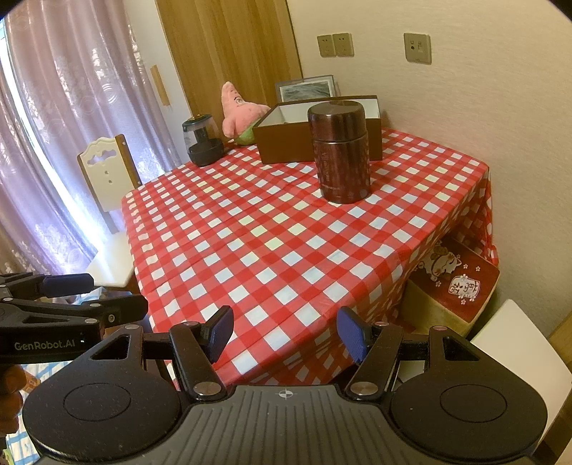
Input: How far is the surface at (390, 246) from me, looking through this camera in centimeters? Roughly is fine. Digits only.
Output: 42
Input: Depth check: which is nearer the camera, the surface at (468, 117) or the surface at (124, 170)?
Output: surface at (468, 117)
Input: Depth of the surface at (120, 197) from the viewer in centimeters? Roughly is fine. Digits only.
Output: 117
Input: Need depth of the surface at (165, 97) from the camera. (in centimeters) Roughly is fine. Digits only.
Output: 102
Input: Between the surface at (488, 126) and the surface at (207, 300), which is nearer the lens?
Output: surface at (207, 300)
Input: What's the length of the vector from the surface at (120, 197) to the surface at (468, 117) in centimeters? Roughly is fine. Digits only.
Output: 148
